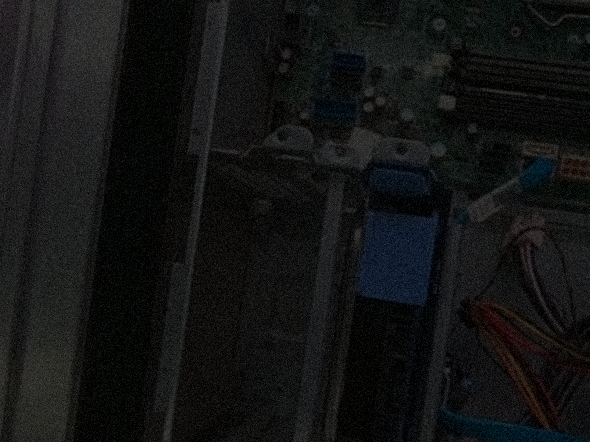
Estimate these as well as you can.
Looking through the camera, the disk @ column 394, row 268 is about 18.8 centimeters away.
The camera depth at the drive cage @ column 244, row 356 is 35.1 centimeters.
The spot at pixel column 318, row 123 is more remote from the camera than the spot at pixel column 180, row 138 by 15.1 centimeters.
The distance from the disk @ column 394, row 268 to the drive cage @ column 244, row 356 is 18.3 centimeters.
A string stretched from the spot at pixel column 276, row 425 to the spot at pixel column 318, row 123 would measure 15.6 centimeters.
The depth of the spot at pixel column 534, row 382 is 25.8 centimeters.
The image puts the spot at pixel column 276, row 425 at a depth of 30.4 centimeters.
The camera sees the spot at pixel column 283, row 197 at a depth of 33.0 centimeters.
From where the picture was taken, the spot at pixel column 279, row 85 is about 34.5 centimeters away.
